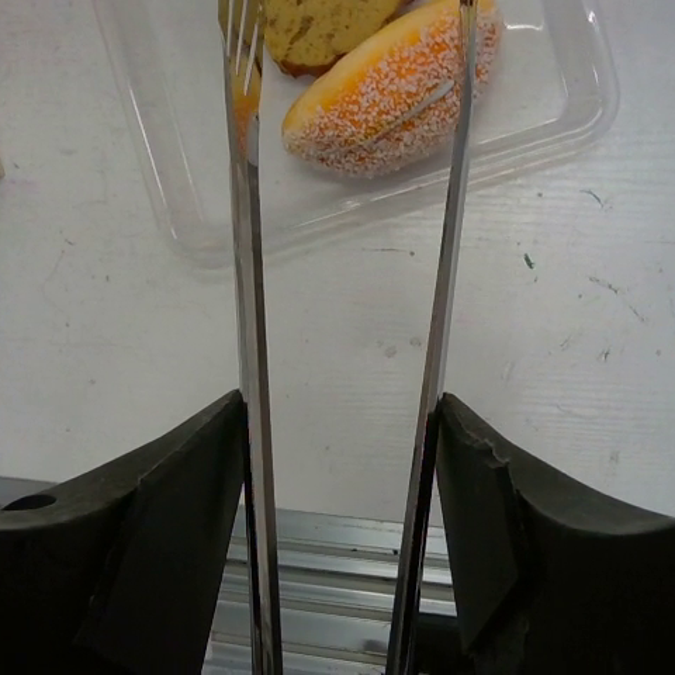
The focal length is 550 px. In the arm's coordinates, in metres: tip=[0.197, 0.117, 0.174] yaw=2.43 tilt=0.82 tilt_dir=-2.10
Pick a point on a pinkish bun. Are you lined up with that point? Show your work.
Pinkish bun: at (386, 99)
Where the gripper would land, going straight down: (409, 351)
Offset right in the picture ≈ -0.005 m
Offset up in the picture ≈ 0.115 m
Picture right, in the arm's axes = (cos(yaw), sin(yaw)) = (cos(2.43), sin(2.43)) = (-0.757, 0.653)
Picture up, in the arm's axes = (-sin(yaw), cos(yaw)) = (-0.653, -0.757)
Move = offset right × picture right + offset up × picture up = -0.005 × (-0.757, 0.653) + 0.115 × (-0.653, -0.757) = (-0.071, -0.090) m
Goal = tip + move = (0.197, 0.117) + (-0.071, -0.090) = (0.126, 0.027) m
Length of the move = √((-0.071)² + (-0.090)²) = 0.115 m
Lined up (within 0.02 m)? 0.115 ≥ 0.02, so no
